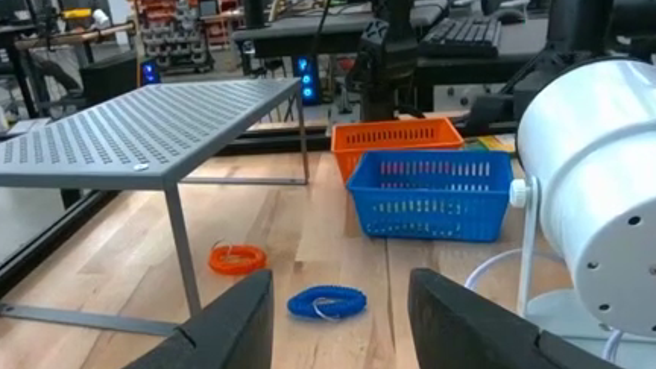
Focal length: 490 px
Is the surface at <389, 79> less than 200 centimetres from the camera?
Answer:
Yes
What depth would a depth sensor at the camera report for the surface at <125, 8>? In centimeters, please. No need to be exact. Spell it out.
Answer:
Four hundred three centimetres
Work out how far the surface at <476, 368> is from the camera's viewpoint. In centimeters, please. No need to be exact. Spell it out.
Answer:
Eight centimetres
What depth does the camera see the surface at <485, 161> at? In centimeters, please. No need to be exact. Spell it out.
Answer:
Fifty-three centimetres
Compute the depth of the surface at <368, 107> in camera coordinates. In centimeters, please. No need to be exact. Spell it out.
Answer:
Seventy-four centimetres
